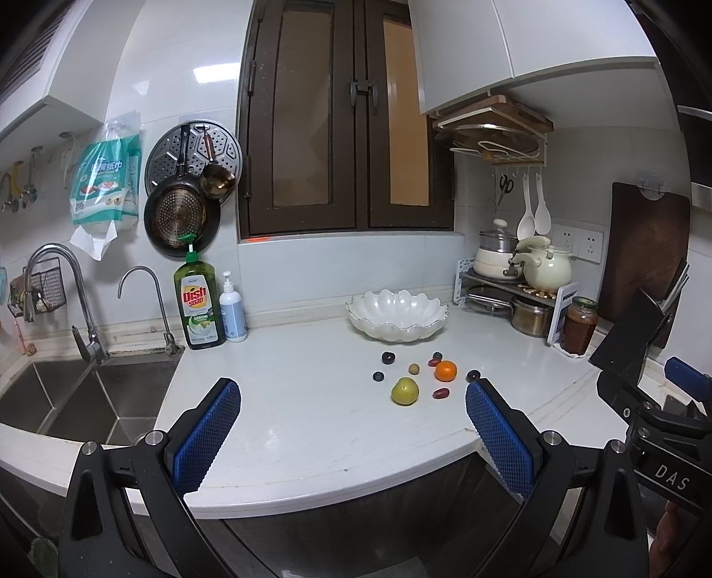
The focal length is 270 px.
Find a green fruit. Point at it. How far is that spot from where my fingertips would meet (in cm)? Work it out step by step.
Where the fingertips would meet: pixel (352, 372), depth ≈ 13.1 cm
Green fruit: pixel (404, 392), depth ≈ 44.7 cm
Ahead = object depth - fingertip depth = 44.7 - 13.1 = 31.6 cm
Right of the fingertips ≈ 8.8 cm
Down from the fingertips ≈ 12.2 cm
Total distance = sqrt(ahead^2 + right^2 + down^2) = sqrt(31.6^2 + 8.8^2 + 12.2^2) = 35.0 cm
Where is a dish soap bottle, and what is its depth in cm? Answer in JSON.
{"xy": [196, 290], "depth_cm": 59.5}
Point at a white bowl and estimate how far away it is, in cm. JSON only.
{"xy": [401, 318], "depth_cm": 82.4}
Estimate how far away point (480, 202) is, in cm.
91.3
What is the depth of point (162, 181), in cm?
55.3
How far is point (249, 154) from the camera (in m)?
0.688
